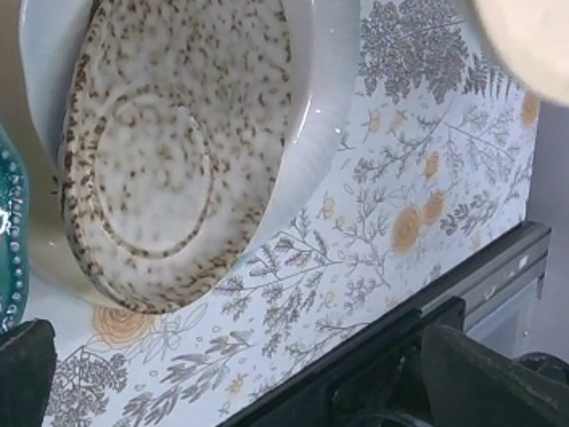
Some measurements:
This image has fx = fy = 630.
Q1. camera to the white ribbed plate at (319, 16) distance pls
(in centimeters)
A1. 31.5 centimeters

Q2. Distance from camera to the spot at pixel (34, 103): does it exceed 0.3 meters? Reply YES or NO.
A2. NO

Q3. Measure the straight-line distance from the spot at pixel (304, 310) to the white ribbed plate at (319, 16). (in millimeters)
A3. 198 millimeters

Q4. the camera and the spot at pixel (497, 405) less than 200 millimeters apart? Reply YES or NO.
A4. YES

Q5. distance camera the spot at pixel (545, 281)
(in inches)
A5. 29.7 inches

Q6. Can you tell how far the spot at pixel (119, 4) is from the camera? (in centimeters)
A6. 23.0 centimeters

